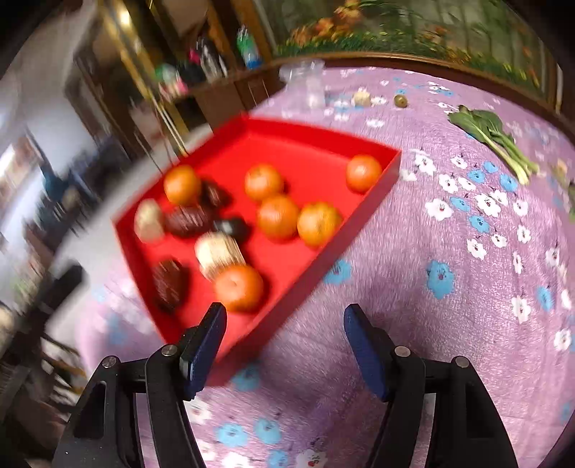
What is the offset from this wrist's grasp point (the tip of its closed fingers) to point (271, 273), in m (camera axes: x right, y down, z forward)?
(-0.011, -0.018, 0.036)

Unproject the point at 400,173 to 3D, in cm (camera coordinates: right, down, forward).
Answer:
(11.7, -7.5, 19.1)

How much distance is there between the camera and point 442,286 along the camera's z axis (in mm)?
123

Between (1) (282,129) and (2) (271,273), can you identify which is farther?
(1) (282,129)

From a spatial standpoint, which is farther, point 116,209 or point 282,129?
point 116,209

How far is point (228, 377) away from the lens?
0.124 meters

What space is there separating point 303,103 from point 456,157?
260mm

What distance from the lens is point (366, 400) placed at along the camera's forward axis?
0.100 meters

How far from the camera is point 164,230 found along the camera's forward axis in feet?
0.700

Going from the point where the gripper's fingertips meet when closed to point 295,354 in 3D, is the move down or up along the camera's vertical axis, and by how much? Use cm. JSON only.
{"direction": "down", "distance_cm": 3.1}

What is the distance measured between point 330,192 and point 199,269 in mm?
137

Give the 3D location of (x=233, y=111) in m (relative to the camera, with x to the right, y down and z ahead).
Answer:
(-0.351, -0.952, 1.296)

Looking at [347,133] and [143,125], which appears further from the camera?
[143,125]

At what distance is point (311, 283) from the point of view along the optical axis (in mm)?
140

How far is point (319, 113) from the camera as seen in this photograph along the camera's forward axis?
311mm

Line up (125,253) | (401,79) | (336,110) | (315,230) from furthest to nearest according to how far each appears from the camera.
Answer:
1. (401,79)
2. (336,110)
3. (125,253)
4. (315,230)

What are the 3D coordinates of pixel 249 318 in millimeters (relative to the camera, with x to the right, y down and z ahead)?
(-25, 49, 149)

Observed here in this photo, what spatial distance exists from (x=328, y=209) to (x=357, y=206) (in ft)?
0.069

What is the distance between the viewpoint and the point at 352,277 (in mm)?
149

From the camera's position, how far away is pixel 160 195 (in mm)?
253

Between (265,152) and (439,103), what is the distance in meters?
0.348

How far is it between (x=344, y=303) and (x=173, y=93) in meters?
2.019

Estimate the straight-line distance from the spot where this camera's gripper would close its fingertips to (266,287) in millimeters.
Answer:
35

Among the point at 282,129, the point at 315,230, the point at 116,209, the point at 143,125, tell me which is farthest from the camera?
the point at 143,125

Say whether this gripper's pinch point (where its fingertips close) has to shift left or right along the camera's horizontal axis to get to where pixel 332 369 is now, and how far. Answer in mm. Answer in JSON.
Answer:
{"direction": "right", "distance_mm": 28}

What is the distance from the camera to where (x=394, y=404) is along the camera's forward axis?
4.7cm

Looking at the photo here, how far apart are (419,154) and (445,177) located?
0.151 feet
